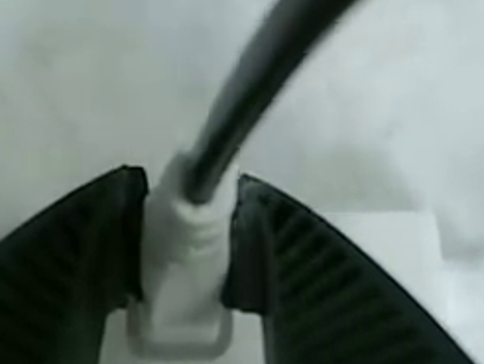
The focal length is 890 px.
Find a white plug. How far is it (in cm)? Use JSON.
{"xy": [172, 284], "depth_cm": 12.7}
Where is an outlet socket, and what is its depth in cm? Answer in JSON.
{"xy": [396, 242], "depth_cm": 14.8}
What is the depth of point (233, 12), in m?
0.170
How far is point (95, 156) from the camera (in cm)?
16.6
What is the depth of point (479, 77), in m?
0.160
